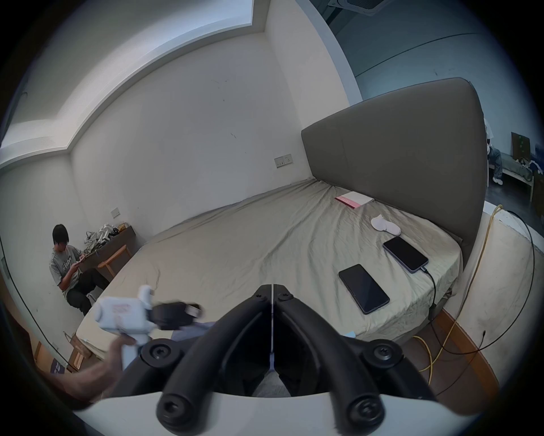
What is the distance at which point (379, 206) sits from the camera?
2.230ft

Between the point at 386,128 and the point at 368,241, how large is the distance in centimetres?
46.0

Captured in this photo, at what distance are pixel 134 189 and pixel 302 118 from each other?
2.00 meters

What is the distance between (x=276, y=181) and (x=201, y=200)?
80.3 centimetres

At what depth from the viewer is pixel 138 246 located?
1634 mm

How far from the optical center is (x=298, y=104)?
128.3 cm

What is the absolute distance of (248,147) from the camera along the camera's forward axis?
145.9 centimetres

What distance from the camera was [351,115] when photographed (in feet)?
2.10

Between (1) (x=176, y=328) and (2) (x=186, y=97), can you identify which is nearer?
(1) (x=176, y=328)

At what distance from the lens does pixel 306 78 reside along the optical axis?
92.4cm

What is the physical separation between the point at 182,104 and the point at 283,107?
1034 mm

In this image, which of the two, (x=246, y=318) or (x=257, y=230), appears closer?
(x=246, y=318)

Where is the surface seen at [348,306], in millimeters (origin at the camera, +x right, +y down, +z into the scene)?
(188, 216, 328)

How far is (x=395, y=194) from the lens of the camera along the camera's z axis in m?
0.57

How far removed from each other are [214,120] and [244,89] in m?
0.43

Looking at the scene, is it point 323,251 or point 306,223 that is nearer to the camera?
point 323,251

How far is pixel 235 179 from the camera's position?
155.2cm

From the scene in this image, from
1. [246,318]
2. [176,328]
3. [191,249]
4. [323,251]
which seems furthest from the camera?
[191,249]

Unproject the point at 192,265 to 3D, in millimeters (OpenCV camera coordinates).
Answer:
(-405, 239, 736)

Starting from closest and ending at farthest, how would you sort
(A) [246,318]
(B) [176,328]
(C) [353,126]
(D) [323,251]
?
(A) [246,318]
(B) [176,328]
(D) [323,251]
(C) [353,126]

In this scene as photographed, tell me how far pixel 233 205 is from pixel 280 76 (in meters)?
1.44

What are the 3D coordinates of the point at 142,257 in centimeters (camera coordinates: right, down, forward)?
(-113.0, 33.6, 107.7)

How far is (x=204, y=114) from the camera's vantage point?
1279mm
